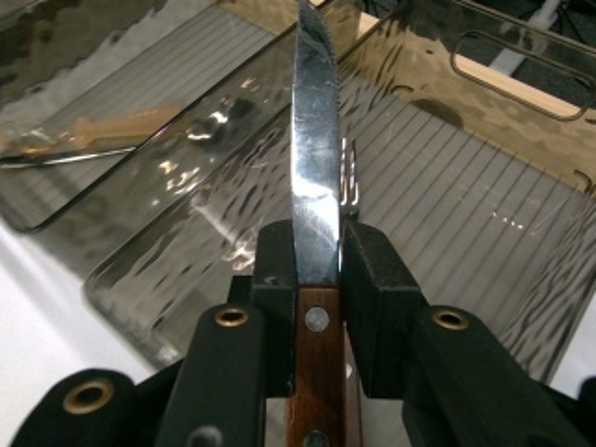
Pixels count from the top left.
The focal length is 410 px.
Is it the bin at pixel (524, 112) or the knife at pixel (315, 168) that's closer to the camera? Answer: knife
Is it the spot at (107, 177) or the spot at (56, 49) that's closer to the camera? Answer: spot at (107, 177)
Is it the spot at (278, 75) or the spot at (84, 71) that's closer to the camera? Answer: spot at (278, 75)
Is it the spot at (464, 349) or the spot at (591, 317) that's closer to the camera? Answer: spot at (464, 349)
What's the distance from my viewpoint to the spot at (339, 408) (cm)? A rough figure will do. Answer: 8
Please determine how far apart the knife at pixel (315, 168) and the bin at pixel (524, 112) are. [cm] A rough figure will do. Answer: 23
